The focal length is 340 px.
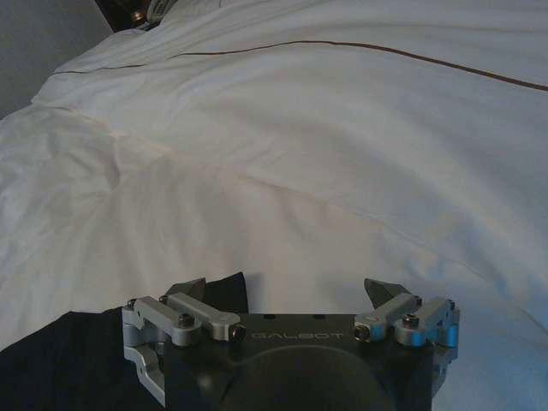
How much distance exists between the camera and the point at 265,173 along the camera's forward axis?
1.147 feet

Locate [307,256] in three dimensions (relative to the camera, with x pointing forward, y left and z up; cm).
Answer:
(29.0, -3.2, -4.2)

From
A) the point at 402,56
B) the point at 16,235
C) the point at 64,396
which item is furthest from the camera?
the point at 16,235

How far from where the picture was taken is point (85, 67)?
912mm

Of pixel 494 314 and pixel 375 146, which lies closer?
pixel 494 314

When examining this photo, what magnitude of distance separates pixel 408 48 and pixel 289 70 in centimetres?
12.7

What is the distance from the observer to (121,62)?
2.493 ft

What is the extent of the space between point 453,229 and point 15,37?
3525mm

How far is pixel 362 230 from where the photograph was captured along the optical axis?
0.28m

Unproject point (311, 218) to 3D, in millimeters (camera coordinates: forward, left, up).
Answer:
(314, -38, -10)

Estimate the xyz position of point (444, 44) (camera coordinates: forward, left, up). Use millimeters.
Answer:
(331, -172, 161)

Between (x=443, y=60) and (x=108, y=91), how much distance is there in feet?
2.04

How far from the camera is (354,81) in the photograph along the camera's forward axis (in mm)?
336

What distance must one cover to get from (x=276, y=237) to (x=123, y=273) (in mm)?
170

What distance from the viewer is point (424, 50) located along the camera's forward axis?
331 mm

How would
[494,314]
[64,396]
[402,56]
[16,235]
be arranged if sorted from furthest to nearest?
[16,235]
[402,56]
[64,396]
[494,314]

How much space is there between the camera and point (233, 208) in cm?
37.2

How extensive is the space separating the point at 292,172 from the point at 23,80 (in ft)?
11.02

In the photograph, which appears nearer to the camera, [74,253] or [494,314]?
[494,314]

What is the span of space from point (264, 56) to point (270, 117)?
9.9 centimetres

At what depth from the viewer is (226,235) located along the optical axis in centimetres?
34.4

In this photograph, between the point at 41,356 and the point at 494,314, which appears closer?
the point at 494,314

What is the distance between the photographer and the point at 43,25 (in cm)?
275.2
